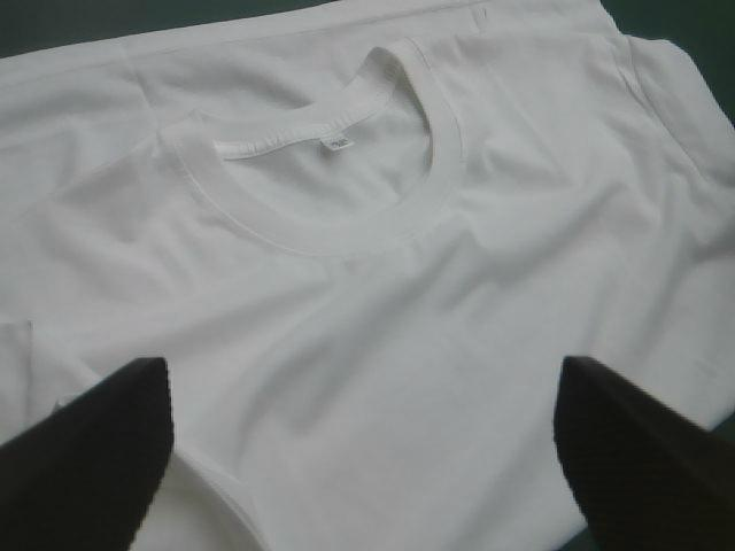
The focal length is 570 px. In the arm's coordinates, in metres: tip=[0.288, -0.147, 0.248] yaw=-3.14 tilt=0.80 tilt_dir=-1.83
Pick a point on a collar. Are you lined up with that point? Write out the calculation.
Collar: at (333, 235)
Going straight down, the gripper lands at: (278, 453)
Offset right in the image ≈ 0.028 m
Offset up in the image ≈ 0.117 m
Image right, in the arm's axes = (cos(yaw), sin(yaw)) = (cos(-3.14), sin(-3.14)) = (-1.000, -0.002)
Image up, in the arm's axes = (-sin(yaw), cos(yaw)) = (0.002, -1.000)
Move = offset right * image right + offset up * image up = 0.028 * (-1.000, -0.002) + 0.117 * (0.002, -1.000) = (-0.028, -0.117) m
New position = tip + move = (0.288, -0.147) + (-0.028, -0.117) = (0.260, -0.264) m
Length of the move = sqrt((-0.028)^2 + (-0.117)^2) = 0.120 m
Lined up (within 0.02 m)? 0.120 >= 0.02, so no
